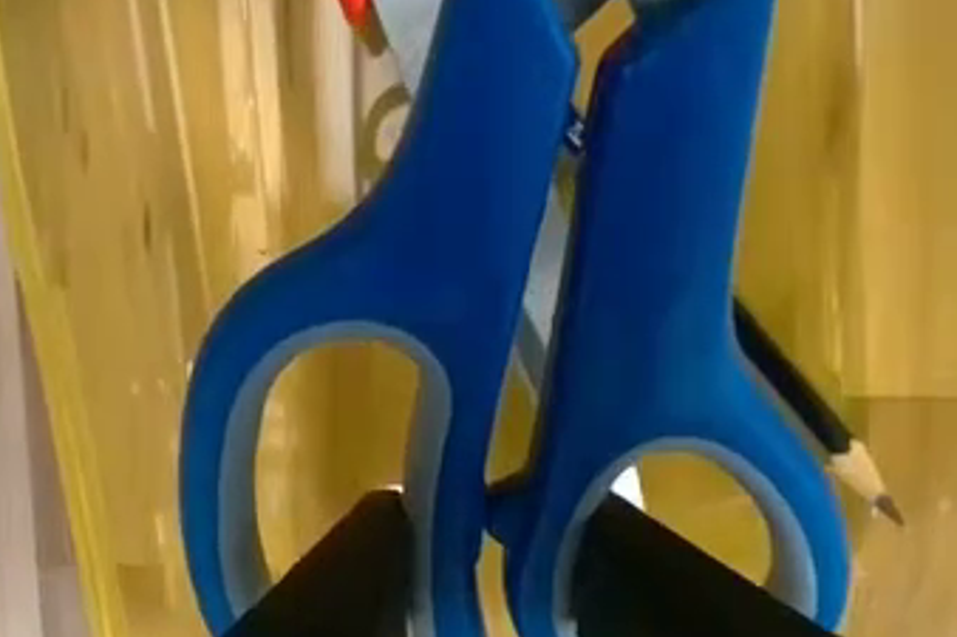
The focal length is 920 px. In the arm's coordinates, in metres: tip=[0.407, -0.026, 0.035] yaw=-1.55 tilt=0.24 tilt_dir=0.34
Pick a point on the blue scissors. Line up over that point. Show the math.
Blue scissors: at (409, 276)
Where the gripper would land: (500, 525)
Offset right in the image ≈ -0.010 m
Offset up in the image ≈ 0.030 m
Image right, in the arm's axes = (cos(yaw), sin(yaw)) = (cos(-1.55), sin(-1.55)) = (0.021, -1.000)
Image up, in the arm's axes = (-sin(yaw), cos(yaw)) = (1.000, 0.021)
Move = offset right * image right + offset up * image up = -0.010 * (0.021, -1.000) + 0.030 * (1.000, 0.021) = (0.030, 0.011) m
Goal = tip + move = (0.407, -0.026) + (0.030, 0.011) = (0.437, -0.015) m
Distance to move = sqrt(0.030^2 + 0.011^2) = 0.032 m
Lined up already (within 0.02 m)? 0.032 >= 0.02, so no
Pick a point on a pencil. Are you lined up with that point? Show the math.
Pencil: at (850, 457)
Where the gripper would land: (500, 525)
Offset right in the image ≈ 0.054 m
Offset up in the image ≈ 0.001 m
Image right, in the arm's axes = (cos(yaw), sin(yaw)) = (cos(-1.55), sin(-1.55)) = (0.021, -1.000)
Image up, in the arm's axes = (-sin(yaw), cos(yaw)) = (1.000, 0.021)
Move = offset right * image right + offset up * image up = 0.054 * (0.021, -1.000) + 0.001 * (1.000, 0.021) = (0.002, -0.054) m
Goal = tip + move = (0.407, -0.026) + (0.002, -0.054) = (0.409, -0.080) m
Distance to move = sqrt(0.002^2 + (-0.054)^2) = 0.054 m
Lined up (within 0.02 m)? 0.054 >= 0.02, so no
